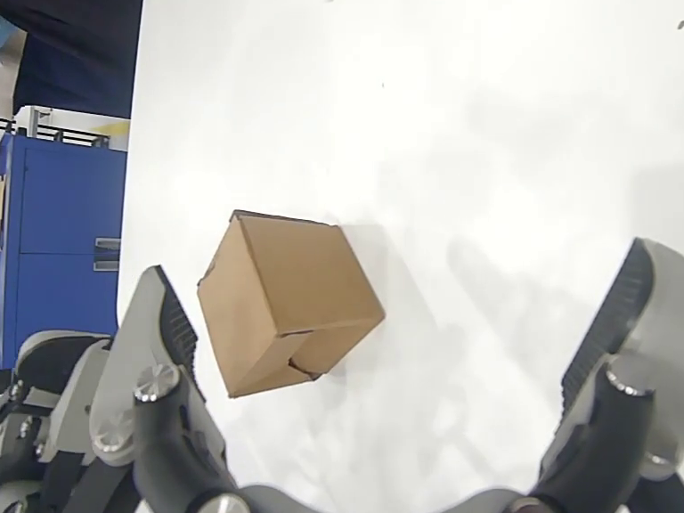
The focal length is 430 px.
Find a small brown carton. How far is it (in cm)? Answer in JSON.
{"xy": [289, 313], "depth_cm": 23.3}
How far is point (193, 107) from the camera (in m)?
0.510
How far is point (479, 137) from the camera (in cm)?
23.7
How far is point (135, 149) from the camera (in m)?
0.662
